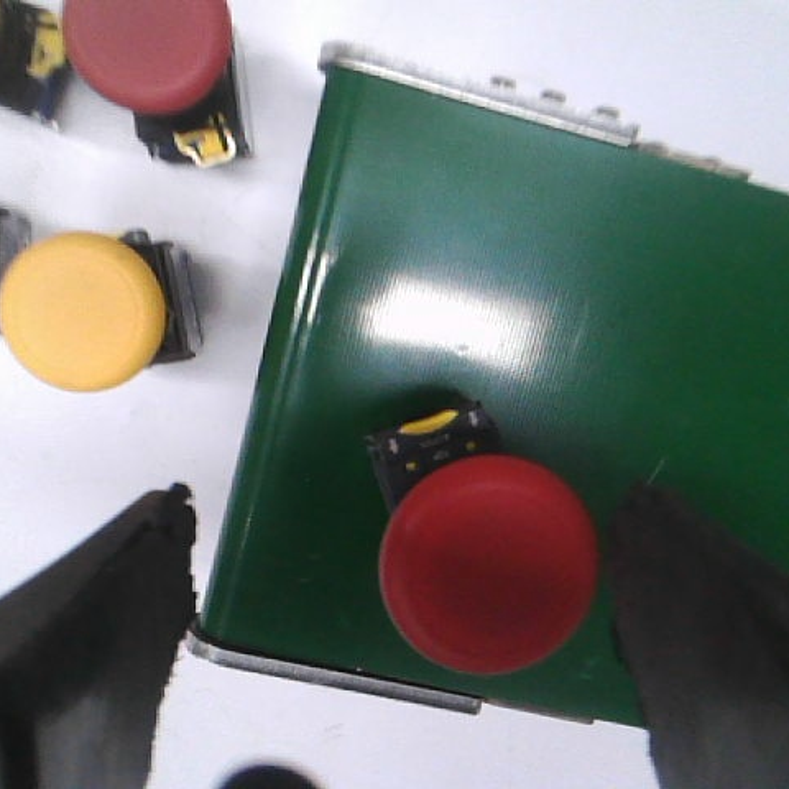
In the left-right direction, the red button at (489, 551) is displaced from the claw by 17 mm to the right.
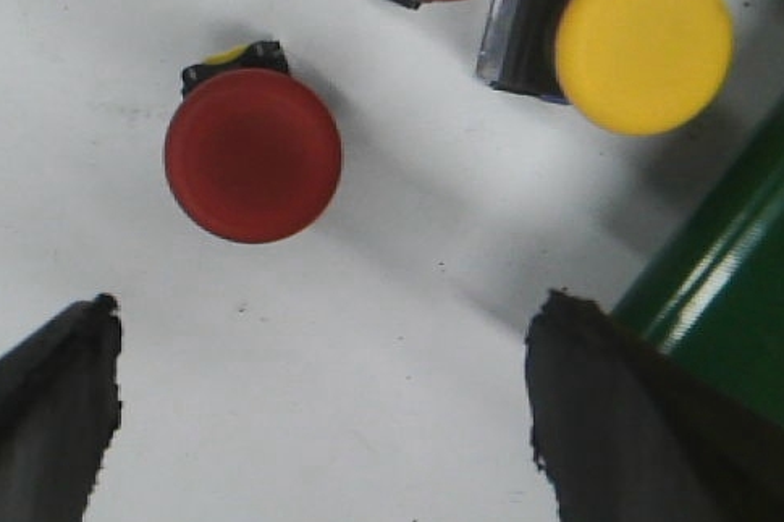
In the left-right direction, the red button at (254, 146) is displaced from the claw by 15 mm to the left.
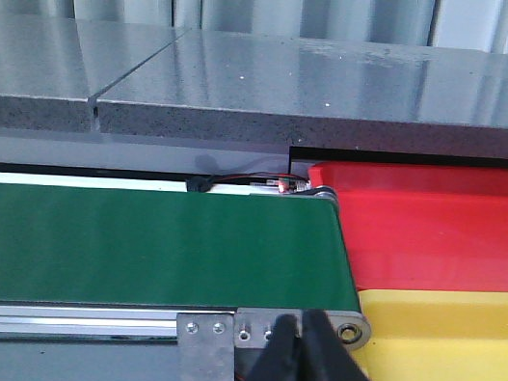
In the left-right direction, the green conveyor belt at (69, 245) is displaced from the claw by 159 mm to the left.
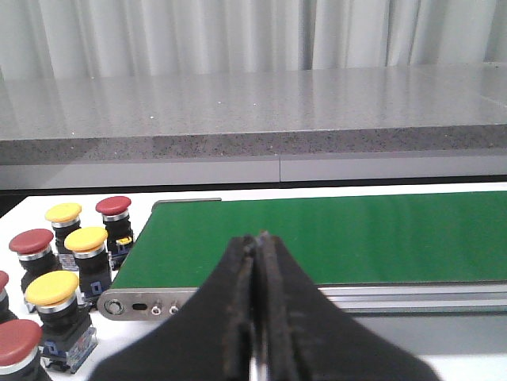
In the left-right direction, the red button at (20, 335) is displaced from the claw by 155 mm to the left.
